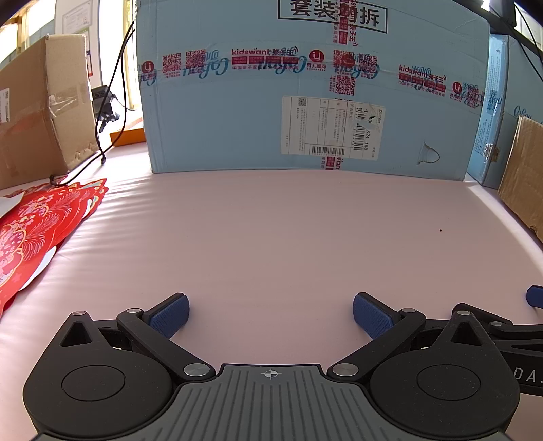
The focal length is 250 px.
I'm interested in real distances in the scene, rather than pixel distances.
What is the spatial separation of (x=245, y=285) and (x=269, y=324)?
0.116 feet

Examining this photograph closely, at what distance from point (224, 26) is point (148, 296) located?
0.28 metres

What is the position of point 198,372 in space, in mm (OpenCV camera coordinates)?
(-20, 38, 60)

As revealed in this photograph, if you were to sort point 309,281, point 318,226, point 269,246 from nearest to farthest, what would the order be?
point 309,281, point 269,246, point 318,226

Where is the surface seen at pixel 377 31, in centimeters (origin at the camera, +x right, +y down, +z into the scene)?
(12.6, -24.1, 20.8)

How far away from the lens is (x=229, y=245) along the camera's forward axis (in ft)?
0.67

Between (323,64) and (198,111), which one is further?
(198,111)

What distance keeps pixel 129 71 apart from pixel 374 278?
2.22m

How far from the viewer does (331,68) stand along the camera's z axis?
0.24 meters

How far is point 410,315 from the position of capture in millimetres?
84

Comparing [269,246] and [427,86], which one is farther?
[427,86]

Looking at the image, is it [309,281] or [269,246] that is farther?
[269,246]

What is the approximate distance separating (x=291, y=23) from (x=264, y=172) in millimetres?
191

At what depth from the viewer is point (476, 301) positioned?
14.7 centimetres

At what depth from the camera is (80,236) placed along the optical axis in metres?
0.21

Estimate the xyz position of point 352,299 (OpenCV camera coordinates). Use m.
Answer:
(0.054, 0.044, 0.160)

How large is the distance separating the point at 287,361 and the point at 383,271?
0.10m

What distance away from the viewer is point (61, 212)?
0.783 feet

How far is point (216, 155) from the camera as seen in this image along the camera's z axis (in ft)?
1.01

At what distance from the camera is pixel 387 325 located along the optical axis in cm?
9.9

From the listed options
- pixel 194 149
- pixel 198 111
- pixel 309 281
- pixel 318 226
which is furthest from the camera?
pixel 194 149

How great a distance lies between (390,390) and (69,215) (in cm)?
33.5

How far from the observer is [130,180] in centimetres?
30.9
